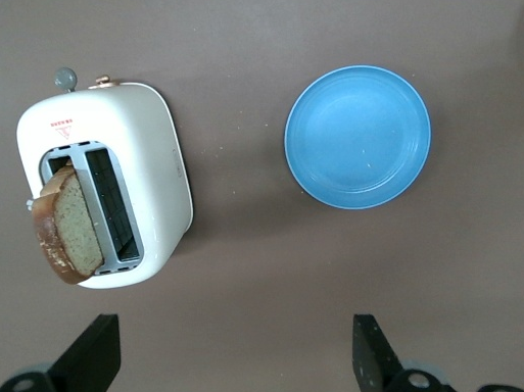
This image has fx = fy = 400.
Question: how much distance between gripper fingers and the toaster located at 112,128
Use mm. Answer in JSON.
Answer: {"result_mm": 300}

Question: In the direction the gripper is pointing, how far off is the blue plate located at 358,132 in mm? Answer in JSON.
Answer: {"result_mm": 395}

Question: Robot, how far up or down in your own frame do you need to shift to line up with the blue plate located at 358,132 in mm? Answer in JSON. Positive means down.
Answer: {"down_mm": -84}

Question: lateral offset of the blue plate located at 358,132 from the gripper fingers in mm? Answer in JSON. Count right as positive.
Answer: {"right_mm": 142}

